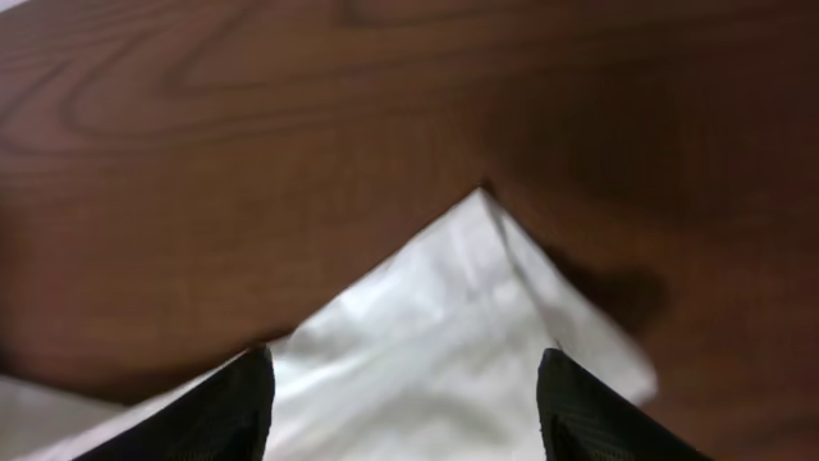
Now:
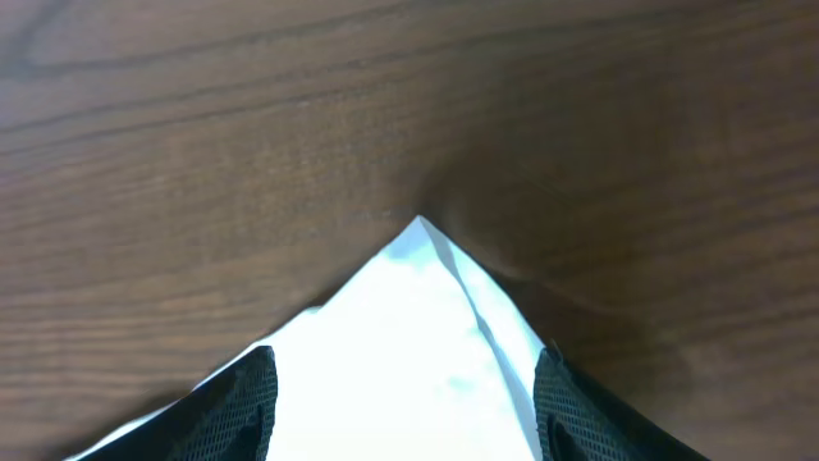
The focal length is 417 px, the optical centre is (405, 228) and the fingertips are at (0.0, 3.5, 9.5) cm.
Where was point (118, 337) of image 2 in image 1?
[239, 289]
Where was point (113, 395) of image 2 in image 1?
[233, 332]
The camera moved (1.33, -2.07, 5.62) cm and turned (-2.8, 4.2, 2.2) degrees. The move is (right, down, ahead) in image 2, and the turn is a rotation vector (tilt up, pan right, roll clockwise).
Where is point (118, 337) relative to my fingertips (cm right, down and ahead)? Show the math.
Same point in image 1: (239, 289)
Lens distortion: small
With the camera's turn undone = (239, 289) rotated by (2.8, -4.2, -2.2) degrees = (206, 277)
Parallax in x = 206 - 118 = 88 px
Pixels from centre = 206 - 405 = -199 px
Depth = (focal length * move right - pixels from centre * move ahead) / parallax = (417 * 1.33 - (-199) * 5.62) / 88 = (554.61 - (-1118.38)) / 88 = 1672.99 / 88 = 19.0 cm
Right of the camera: about -13.2 cm
Down from the camera: about 5.0 cm
From the fingertips = (right, down, depth) - fingertips = (-13.2, 5.0, 19.0) - (0.0, 3.5, 9.5) = (-13.2, 1.5, 9.5) cm
Between the fingers? no
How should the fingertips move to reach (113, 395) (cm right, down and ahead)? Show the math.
Same point in image 1: (233, 332)
Lens distortion: small
With the camera's turn undone = (233, 332) rotated by (2.8, -4.2, -2.2) degrees = (202, 321)
Parallax in x = 202 - 113 = 89 px
Pixels from centre = 202 - 405 = -203 px
Depth = (focal length * move right - pixels from centre * move ahead) / parallax = (417 * 1.33 - (-203) * 5.62) / 89 = (554.61 - (-1140.86)) / 89 = 1695.47 / 89 = 19.1 cm
Right of the camera: about -13.6 cm
Down from the camera: about 7.7 cm
From the fingertips = (right, down, depth) - fingertips = (-13.6, 7.7, 19.1) - (0.0, 3.5, 9.5) = (-13.6, 4.2, 9.6) cm
Between the fingers? no
